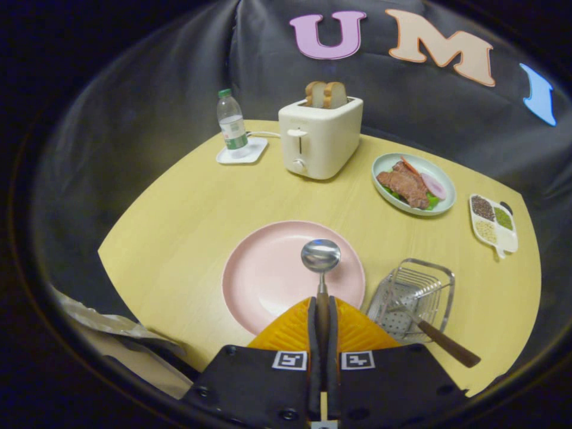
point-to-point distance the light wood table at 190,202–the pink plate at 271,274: 30.6 centimetres
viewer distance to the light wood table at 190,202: 45.0 centimetres
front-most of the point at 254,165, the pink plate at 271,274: the pink plate at 271,274
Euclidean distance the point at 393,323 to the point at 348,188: 30.8 centimetres
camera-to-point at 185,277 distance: 31.7 centimetres
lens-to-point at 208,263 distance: 33.0 centimetres
